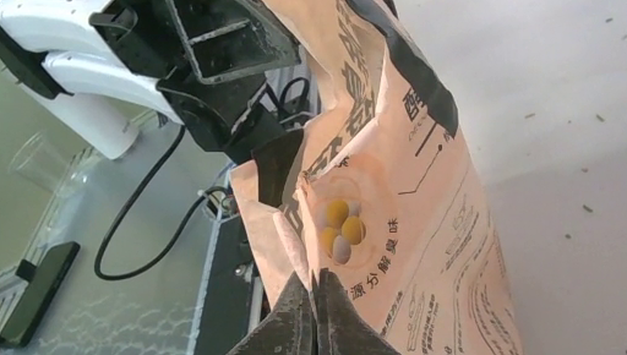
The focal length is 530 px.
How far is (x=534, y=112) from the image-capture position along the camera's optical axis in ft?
1.36

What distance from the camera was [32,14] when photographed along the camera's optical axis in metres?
0.50

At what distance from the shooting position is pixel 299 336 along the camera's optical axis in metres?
0.10

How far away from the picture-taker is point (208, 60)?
0.965 feet

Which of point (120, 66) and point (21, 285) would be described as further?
point (21, 285)

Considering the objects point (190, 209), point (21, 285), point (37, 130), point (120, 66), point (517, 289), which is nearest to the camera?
point (517, 289)

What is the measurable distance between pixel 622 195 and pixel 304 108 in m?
0.36

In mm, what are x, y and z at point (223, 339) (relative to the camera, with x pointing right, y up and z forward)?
(-77, -140, 445)

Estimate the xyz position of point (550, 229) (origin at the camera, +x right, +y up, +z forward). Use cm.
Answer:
(15.5, -3.4, 33.9)

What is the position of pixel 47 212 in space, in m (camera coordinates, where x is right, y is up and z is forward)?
(-0.468, -0.062, 0.930)

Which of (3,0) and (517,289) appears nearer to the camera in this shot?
(517,289)

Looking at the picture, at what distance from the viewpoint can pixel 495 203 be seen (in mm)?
378

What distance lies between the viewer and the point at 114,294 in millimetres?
606

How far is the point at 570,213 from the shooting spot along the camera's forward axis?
0.34 metres

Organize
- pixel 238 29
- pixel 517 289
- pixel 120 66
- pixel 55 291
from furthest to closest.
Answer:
pixel 55 291
pixel 120 66
pixel 517 289
pixel 238 29

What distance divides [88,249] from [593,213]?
24.90 inches

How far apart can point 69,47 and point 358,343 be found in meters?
0.52

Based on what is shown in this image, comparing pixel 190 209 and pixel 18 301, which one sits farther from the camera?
pixel 18 301

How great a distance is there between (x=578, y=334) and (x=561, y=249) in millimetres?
59

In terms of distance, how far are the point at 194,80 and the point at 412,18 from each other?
27.8 cm

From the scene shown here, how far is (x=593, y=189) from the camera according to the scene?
340 mm

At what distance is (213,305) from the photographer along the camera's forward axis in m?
0.48

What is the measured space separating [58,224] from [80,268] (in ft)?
0.61
